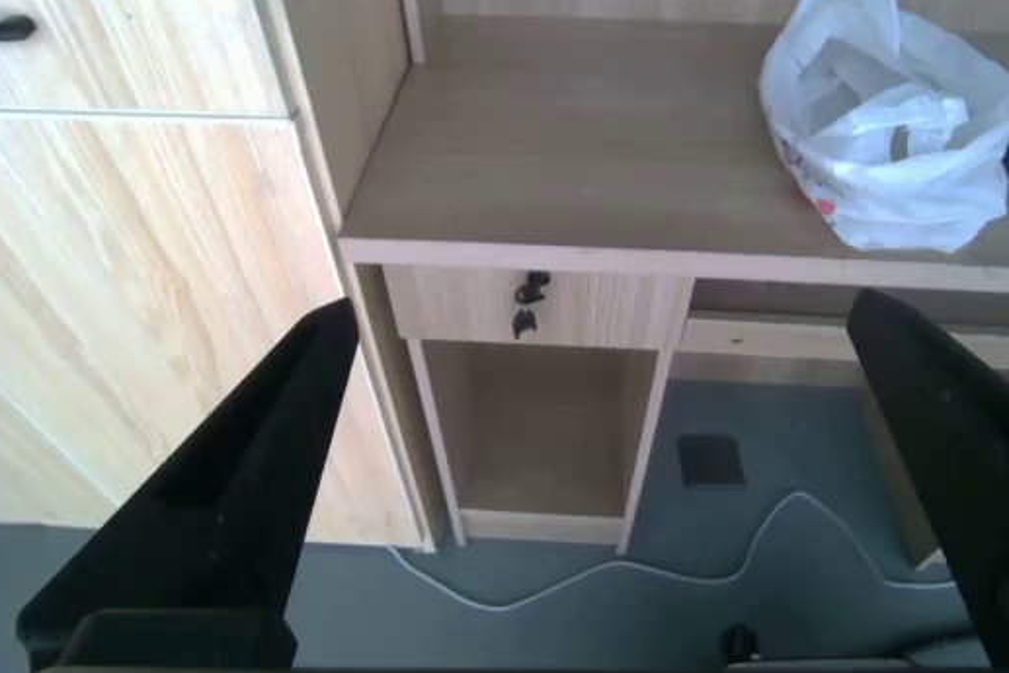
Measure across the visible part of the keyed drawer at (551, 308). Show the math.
Real size ≈ 27.2 cm
Endpoints: (393, 301), (684, 314)
Apparent size = √((684 − 393)² + (314 − 301)²) = 291 px
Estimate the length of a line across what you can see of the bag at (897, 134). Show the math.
Real size ≈ 25.0 cm
Endpoints: (778, 39), (999, 215)
Apparent size = √((999 − 778)² + (215 − 39)²) = 283 px
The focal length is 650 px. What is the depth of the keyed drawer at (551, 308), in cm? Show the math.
Depth = focal length × real size / apparent size = 650 × 27.2 / 291 = 60.8 cm
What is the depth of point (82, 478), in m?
0.863
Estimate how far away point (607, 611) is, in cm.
97.2
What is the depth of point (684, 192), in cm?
58.8
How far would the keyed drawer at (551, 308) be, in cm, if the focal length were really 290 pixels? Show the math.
Depth = focal length × real size / apparent size = 290 × 27.2 / 291 = 27.1 cm
